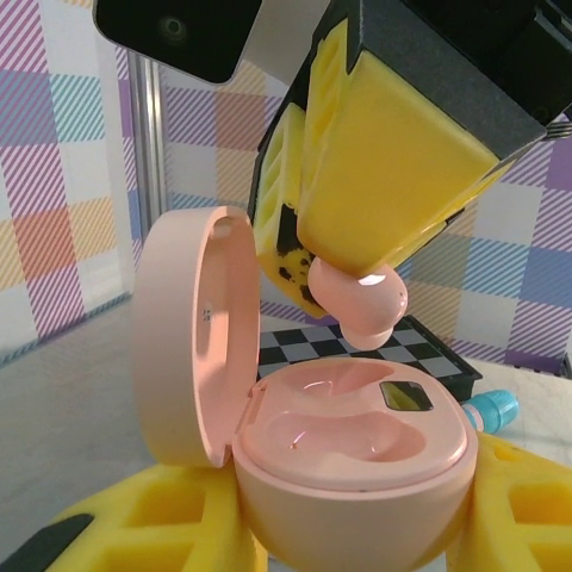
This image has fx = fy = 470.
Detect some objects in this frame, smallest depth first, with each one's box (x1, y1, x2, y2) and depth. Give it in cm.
blue bottle: [462, 390, 518, 434]; 51.6 cm
black and white chessboard: [259, 316, 481, 402]; 63.8 cm

